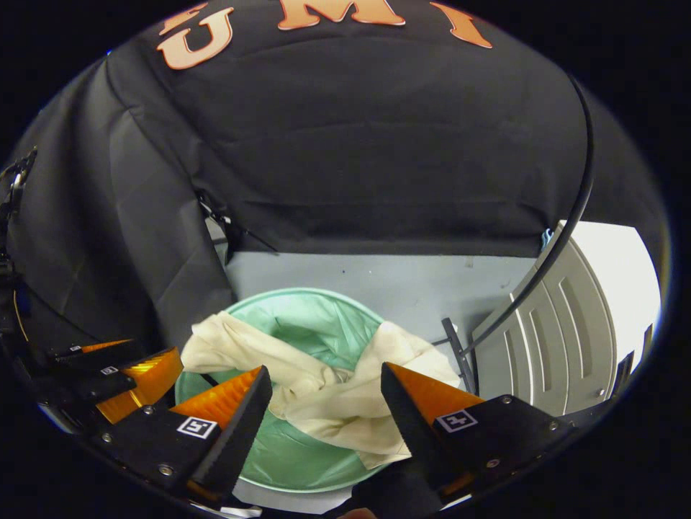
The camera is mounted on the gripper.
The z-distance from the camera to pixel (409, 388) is 0.108m.
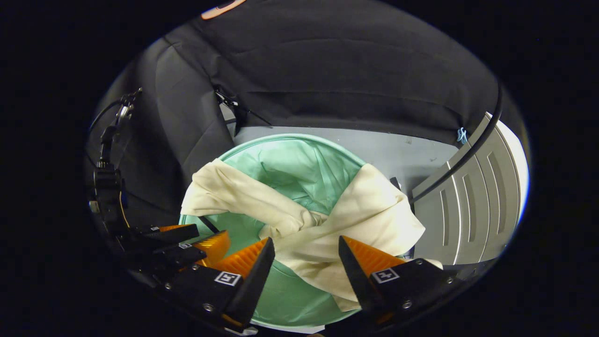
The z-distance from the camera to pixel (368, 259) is 0.088m.
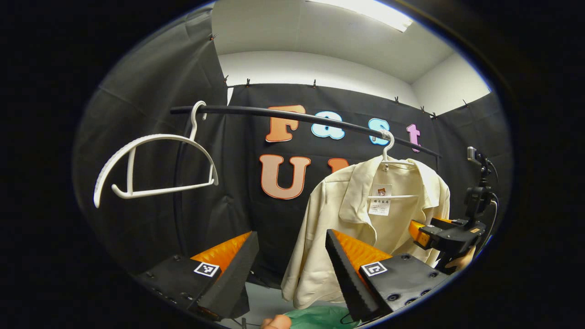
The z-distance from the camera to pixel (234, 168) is 0.946m.
